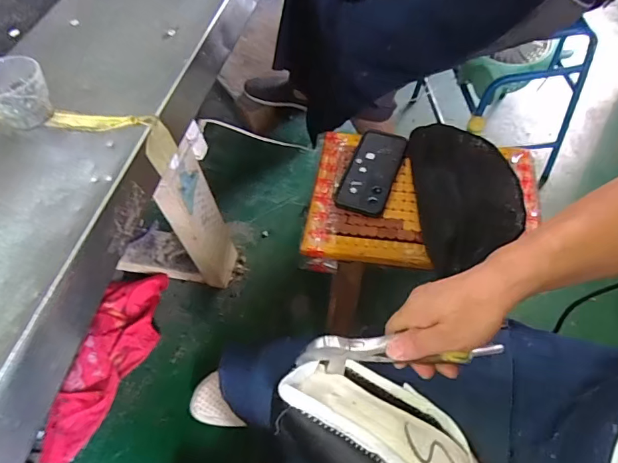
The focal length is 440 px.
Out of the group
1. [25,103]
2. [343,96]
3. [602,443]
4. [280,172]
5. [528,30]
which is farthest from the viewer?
[280,172]

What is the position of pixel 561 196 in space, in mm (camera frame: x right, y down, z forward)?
(746, -104, 1238)

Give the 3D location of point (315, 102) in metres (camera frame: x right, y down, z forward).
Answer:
(0.018, -0.335, 1.117)

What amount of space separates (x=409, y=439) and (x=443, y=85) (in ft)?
3.95

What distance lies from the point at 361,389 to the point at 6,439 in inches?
11.34

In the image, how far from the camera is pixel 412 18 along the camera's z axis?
806mm

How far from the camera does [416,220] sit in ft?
2.13

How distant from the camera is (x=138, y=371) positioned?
1.04 metres

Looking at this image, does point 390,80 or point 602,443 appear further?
point 390,80

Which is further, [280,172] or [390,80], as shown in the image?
[280,172]

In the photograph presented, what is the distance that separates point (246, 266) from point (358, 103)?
1.692 feet

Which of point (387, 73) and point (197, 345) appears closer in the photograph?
point (387, 73)

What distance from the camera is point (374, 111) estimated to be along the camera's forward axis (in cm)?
97.2

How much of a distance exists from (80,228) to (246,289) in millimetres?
766

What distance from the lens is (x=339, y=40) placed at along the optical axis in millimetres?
883

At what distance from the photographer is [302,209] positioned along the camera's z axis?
4.161ft

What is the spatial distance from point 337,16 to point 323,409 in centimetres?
74.9

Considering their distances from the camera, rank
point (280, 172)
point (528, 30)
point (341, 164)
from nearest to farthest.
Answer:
point (341, 164), point (528, 30), point (280, 172)

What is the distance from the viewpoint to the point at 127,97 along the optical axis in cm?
47.7

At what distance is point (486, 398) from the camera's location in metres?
0.43

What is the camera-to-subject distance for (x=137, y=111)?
0.47 m

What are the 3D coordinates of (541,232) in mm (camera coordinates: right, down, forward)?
(204, 1, 369)

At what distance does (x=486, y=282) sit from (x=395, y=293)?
0.67 meters
